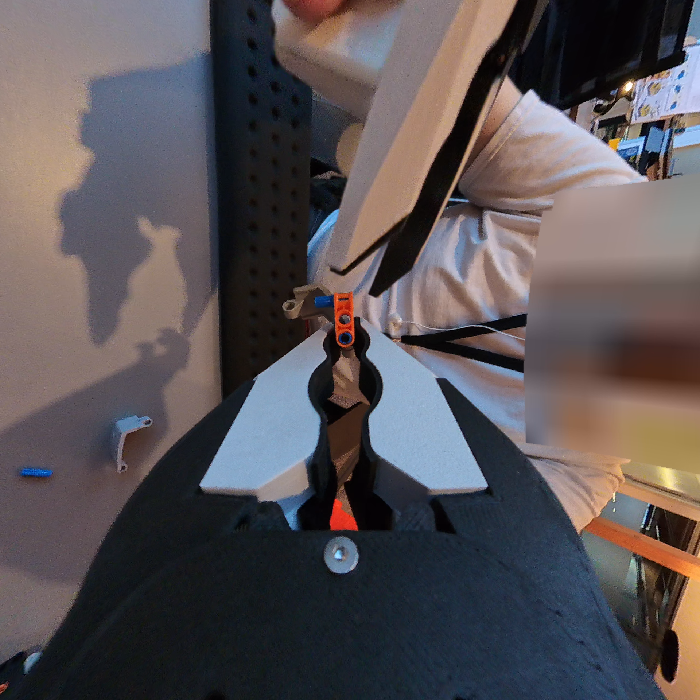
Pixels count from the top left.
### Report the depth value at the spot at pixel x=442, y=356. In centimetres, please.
38.7

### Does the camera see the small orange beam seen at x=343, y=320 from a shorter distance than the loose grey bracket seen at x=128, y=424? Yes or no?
Yes

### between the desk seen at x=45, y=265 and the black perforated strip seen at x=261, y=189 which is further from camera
black perforated strip

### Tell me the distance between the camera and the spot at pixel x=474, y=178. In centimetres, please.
35.4

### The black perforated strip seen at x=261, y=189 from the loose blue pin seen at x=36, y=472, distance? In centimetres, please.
29.0

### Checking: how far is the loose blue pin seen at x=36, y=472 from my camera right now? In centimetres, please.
21.2

